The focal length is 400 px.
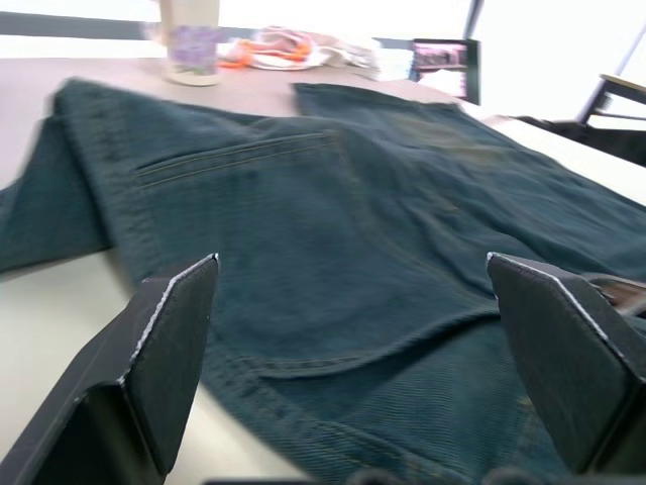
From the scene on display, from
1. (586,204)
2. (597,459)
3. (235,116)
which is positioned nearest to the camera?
(597,459)

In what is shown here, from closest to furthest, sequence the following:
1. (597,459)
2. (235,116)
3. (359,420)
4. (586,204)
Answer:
(597,459) → (359,420) → (235,116) → (586,204)

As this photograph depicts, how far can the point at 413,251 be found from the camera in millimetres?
257

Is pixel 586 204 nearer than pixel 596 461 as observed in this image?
No

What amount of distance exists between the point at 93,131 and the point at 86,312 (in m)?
0.086

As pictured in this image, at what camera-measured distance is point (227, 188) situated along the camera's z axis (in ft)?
0.740

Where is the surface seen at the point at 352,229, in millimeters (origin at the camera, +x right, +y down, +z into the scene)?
(22, -3, 264)

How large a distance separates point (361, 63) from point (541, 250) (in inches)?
23.69

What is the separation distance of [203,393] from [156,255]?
71mm

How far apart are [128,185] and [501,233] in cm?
24.8

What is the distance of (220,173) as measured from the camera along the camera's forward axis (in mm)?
224

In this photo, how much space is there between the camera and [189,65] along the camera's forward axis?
46.4 centimetres

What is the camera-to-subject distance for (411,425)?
14.9 cm

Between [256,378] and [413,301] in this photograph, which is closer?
[256,378]

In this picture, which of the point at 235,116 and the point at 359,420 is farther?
the point at 235,116

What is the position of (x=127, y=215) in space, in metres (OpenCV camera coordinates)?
(-0.091, -0.009, 0.189)

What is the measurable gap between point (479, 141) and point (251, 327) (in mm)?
431

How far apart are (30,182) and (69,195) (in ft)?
0.053

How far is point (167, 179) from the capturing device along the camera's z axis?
8.05 inches

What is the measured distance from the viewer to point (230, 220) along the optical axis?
22.4cm

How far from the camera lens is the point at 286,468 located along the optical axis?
5.39 inches

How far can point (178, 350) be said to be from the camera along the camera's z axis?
0.075 m

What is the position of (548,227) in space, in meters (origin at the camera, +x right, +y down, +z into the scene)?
(0.192, -0.005, 0.328)
